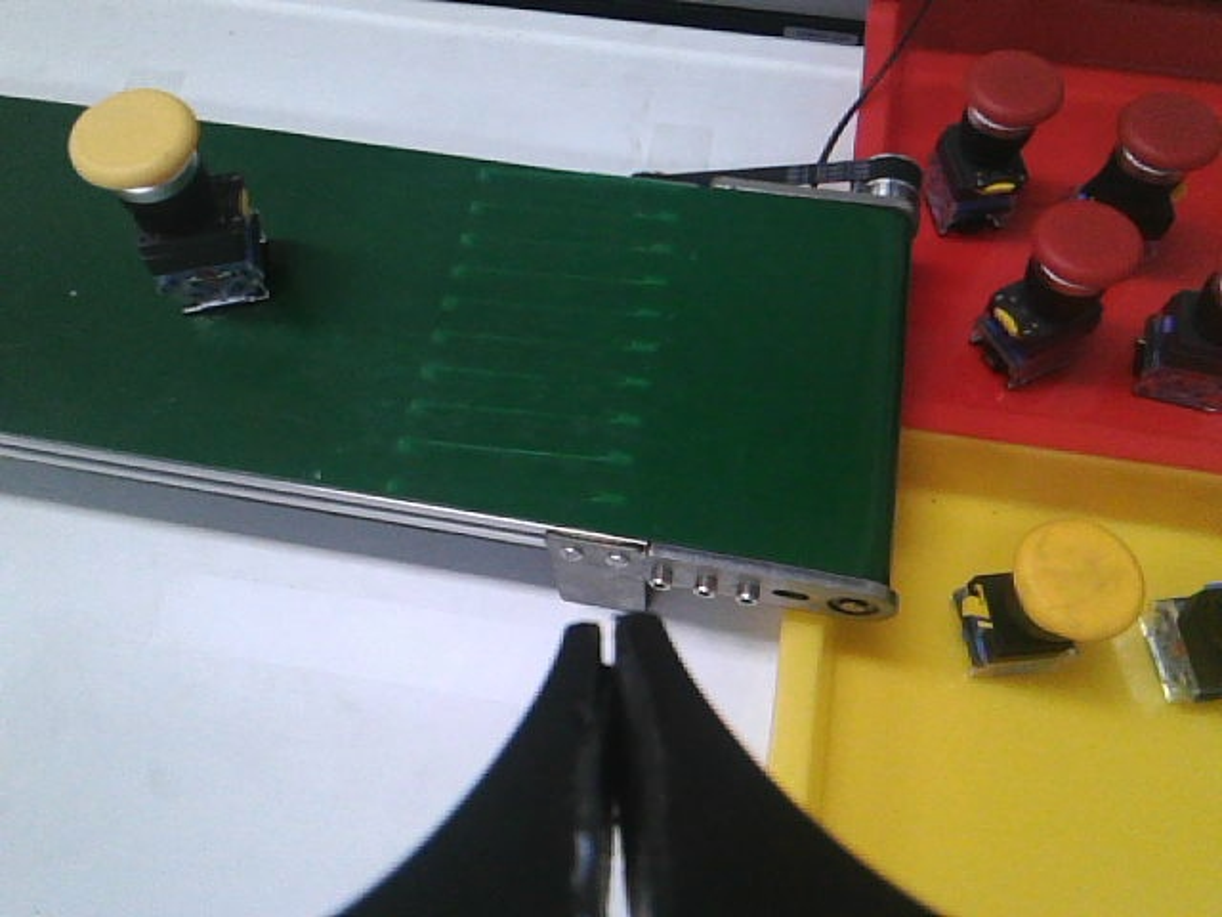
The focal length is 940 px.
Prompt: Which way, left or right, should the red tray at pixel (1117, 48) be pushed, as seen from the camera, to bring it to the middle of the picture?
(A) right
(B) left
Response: (B)

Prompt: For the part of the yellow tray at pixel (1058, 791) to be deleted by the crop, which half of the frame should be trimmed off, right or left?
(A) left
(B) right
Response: (B)

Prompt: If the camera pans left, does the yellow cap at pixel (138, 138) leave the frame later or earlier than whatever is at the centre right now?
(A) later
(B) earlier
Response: (A)

